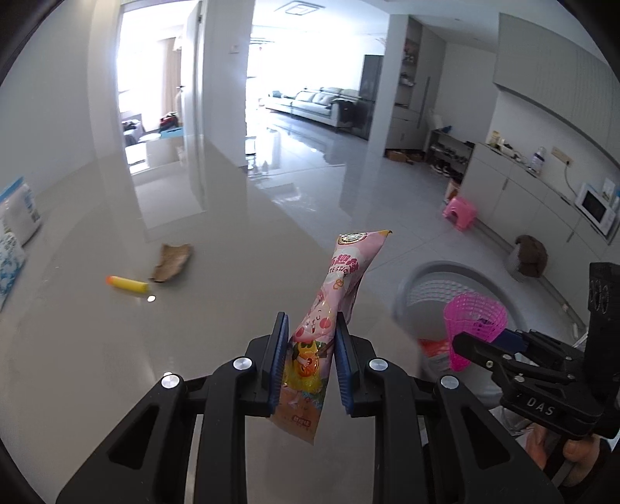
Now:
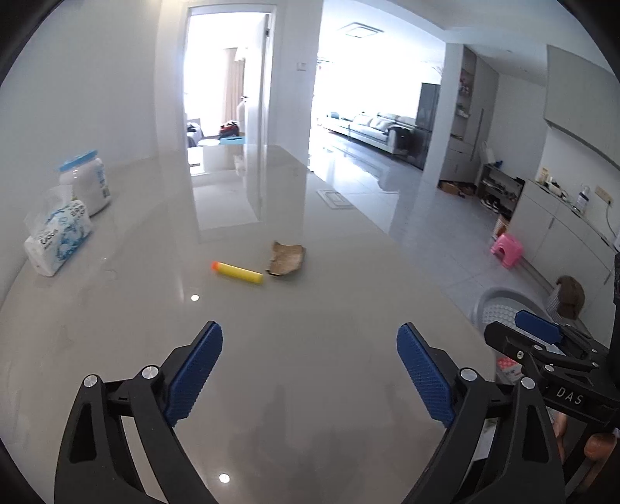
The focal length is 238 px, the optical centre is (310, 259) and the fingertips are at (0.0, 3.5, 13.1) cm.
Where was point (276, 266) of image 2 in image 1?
[162, 272]
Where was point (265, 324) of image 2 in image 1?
[148, 335]
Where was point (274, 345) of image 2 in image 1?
[155, 356]
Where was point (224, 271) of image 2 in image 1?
[117, 284]
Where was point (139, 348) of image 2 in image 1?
[68, 372]
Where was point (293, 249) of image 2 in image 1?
[181, 250]
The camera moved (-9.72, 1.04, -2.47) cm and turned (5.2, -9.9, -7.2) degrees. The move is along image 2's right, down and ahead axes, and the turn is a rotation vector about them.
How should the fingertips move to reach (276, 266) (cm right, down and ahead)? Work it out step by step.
Same point in image 1: (162, 272)
Lens distortion: too large to triangulate
Depth by eye ≈ 30.8 cm
Right of the camera = (x - centre x) · depth / focal length = (276 - 310) · 30.8 / 238 = -4.4 cm
Down from the camera = (y - centre y) · depth / focal length = (266 - 259) · 30.8 / 238 = 0.9 cm
Offset = (right, down, depth) - fingertips = (-4.4, 0.9, 30.8) - (0.0, 3.5, 13.1) = (-4.4, -2.6, 17.7) cm
Between the fingers? no
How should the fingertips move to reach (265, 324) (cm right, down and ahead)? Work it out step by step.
Same point in image 1: (148, 335)
Lens distortion: too large to triangulate
Depth by eye ≈ 24.6 cm
Right of the camera ≈ -4.8 cm
Down from the camera ≈ 7.0 cm
Offset = (right, down, depth) - fingertips = (-4.8, 7.0, 24.6) - (0.0, 3.5, 13.1) = (-4.8, 3.5, 11.5) cm
Between the fingers? no
